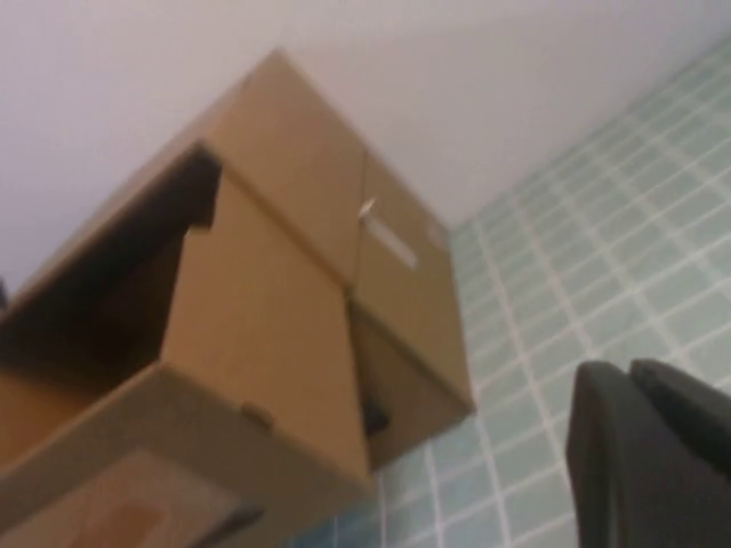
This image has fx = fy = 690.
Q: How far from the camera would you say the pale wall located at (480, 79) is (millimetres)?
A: It's about 699 millimetres away.
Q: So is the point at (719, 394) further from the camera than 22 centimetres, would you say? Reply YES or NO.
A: NO
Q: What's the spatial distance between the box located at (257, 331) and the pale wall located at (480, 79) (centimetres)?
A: That's roughly 46.2 centimetres.
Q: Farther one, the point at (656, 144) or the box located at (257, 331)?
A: It would be the point at (656, 144).
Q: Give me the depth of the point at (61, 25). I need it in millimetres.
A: Approximately 651 millimetres.
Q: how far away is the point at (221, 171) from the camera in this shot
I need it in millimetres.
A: The camera is 433 millimetres from the point at (221, 171).
